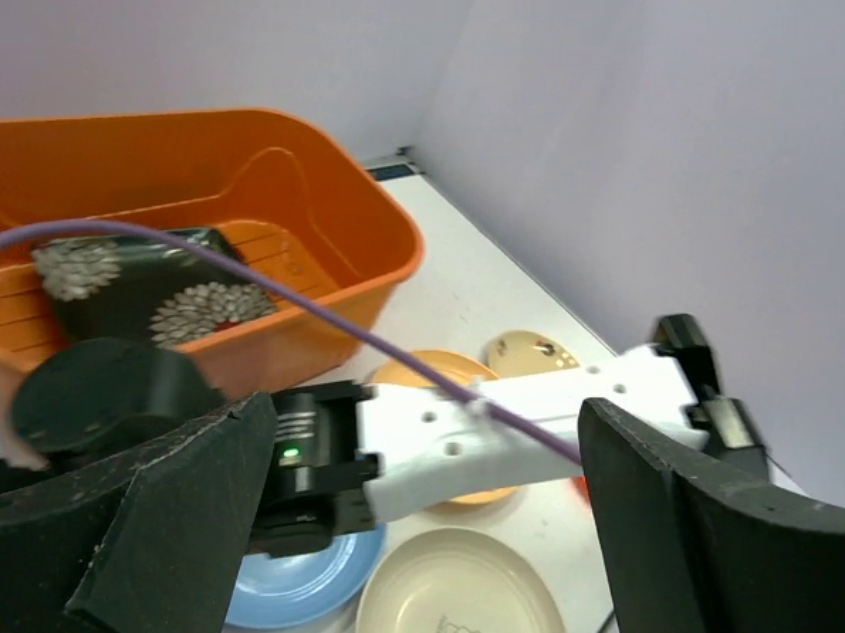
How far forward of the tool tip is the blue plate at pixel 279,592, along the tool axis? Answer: 0.048 meters
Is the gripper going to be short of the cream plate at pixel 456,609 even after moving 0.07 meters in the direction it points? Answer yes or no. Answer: no
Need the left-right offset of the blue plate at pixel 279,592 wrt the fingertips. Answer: left: 0.130 meters
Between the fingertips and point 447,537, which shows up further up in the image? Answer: the fingertips
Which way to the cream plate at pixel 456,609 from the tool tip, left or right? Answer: right
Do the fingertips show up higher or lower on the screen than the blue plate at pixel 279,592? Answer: higher
